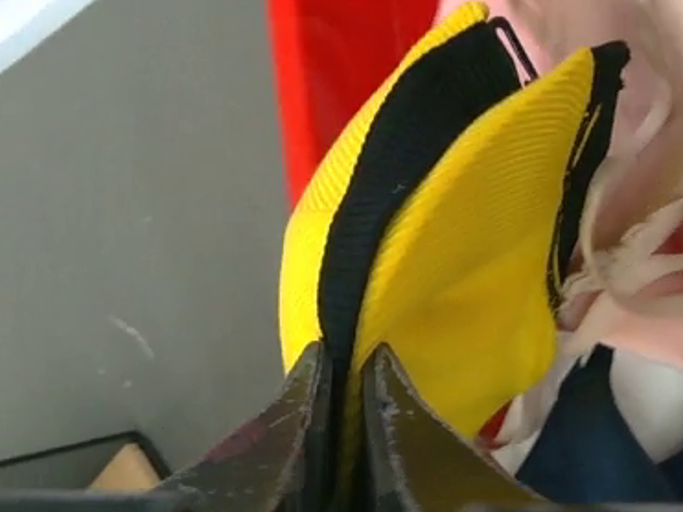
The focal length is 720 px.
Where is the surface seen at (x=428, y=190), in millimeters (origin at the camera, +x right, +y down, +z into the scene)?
(16, -12, 135)

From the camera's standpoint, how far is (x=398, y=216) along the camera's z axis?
0.439ft

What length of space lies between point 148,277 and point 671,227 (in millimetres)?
295

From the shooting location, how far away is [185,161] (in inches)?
15.53

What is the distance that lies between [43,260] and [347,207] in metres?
0.364

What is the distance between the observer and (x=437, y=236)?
138mm

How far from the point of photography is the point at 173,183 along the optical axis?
0.398 metres

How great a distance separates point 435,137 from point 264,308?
0.234m

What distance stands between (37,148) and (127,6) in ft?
0.352

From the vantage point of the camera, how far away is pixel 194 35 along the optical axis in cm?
39.6

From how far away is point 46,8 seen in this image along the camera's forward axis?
1.491 feet

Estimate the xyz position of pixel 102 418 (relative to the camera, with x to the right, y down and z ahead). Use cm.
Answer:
(-13.7, 9.3, 41.7)

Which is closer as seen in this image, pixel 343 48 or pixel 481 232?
pixel 481 232

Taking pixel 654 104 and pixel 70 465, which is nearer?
pixel 654 104

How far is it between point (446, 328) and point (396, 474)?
74 mm

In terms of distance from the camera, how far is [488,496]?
7.3 centimetres

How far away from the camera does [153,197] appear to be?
1.328 ft

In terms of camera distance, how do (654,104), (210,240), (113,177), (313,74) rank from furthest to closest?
(113,177) → (210,240) → (313,74) → (654,104)

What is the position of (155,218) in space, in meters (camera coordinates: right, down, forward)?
(-0.103, -0.021, 0.403)

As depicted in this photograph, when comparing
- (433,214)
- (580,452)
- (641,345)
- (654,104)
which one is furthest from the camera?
(580,452)

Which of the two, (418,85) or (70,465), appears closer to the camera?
(418,85)

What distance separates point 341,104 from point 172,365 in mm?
188

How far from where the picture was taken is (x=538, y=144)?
14.9 centimetres
